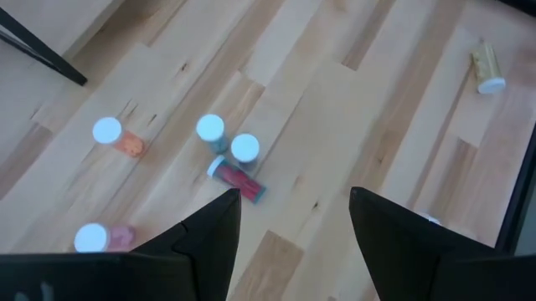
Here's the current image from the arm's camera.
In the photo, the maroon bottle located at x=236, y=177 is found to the left of the gripper.
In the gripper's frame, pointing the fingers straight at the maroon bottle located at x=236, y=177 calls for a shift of 4.8 cm to the left and 7.0 cm down.
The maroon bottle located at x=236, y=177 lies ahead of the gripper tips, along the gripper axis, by 17.2 cm.
